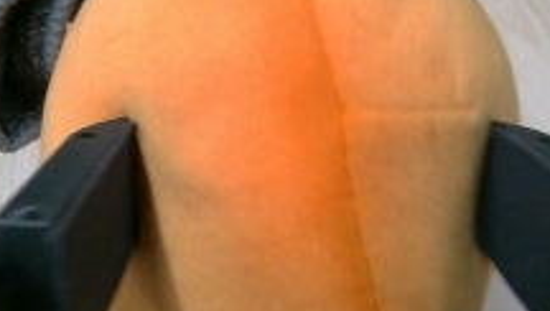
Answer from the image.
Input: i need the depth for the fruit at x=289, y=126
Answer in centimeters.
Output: It's about 8 centimeters away.
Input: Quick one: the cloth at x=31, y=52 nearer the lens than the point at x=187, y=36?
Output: no
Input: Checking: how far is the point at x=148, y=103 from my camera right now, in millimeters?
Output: Maybe 84 millimeters.
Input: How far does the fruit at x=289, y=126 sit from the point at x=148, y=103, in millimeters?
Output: 22 millimeters
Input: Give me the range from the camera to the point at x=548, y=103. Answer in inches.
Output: Approximately 9 inches.
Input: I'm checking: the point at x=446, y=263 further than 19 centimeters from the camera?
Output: no
